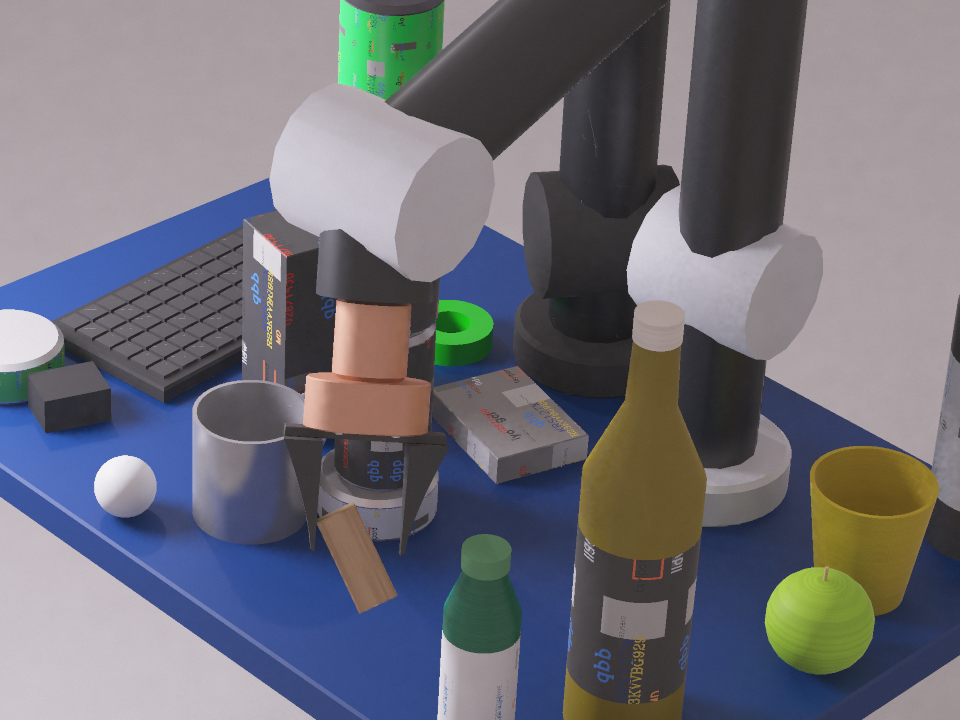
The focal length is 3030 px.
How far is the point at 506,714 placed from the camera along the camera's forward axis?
1.875m

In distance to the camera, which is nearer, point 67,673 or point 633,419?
point 633,419

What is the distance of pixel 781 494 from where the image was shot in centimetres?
214.2

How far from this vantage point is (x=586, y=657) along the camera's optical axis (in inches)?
74.10

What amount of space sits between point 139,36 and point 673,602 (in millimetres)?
2398

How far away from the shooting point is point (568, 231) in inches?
86.46

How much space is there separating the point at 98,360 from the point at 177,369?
64mm

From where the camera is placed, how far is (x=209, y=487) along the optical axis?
2.065m

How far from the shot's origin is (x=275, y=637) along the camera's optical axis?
1.992 m

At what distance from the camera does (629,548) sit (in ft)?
5.986

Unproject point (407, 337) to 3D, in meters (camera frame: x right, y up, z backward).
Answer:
(-0.044, 0.014, -1.828)

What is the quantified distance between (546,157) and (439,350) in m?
1.610

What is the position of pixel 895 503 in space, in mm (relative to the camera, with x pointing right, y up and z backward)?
(283, -98, -2064)

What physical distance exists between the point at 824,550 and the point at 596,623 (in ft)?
0.755

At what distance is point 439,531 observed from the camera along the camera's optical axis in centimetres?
210.3

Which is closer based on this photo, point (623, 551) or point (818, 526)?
point (623, 551)

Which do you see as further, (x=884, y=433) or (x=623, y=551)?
(x=884, y=433)
